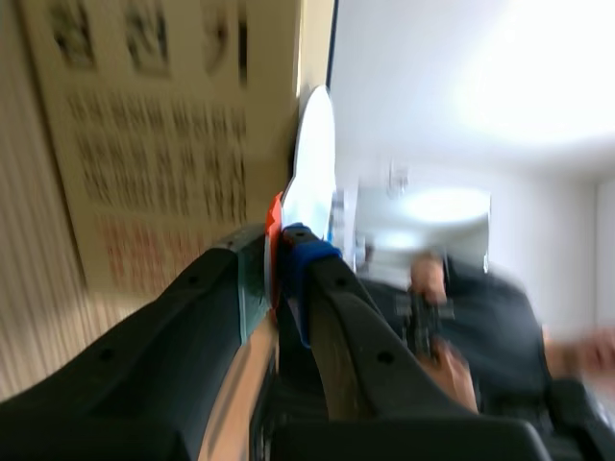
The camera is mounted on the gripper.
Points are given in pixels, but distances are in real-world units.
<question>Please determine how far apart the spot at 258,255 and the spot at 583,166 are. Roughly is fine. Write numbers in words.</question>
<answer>Ten feet</answer>
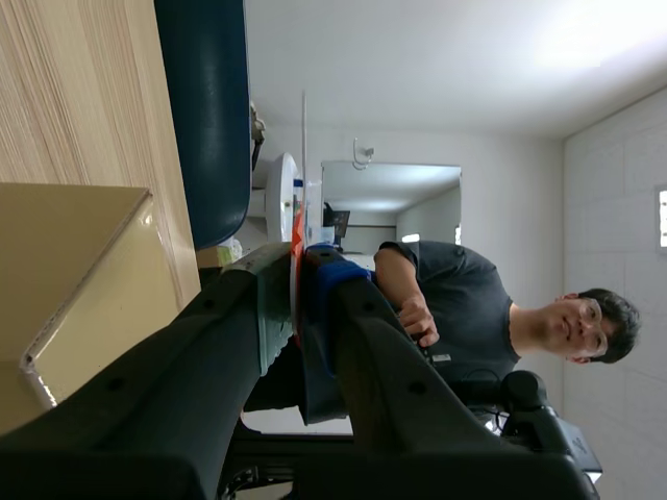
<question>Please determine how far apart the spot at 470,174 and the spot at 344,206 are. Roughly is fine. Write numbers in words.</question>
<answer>Three feet</answer>
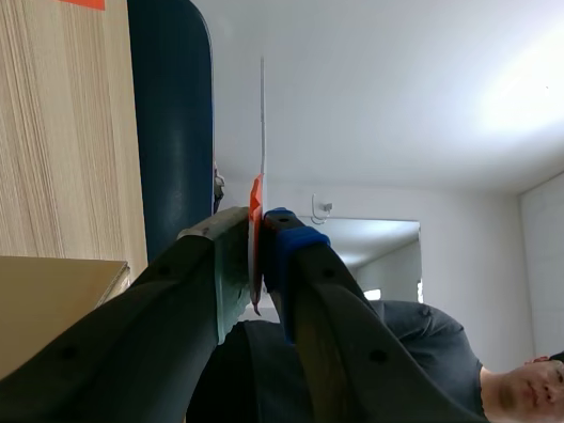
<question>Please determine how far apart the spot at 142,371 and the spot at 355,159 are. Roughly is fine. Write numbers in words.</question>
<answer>Eight feet</answer>
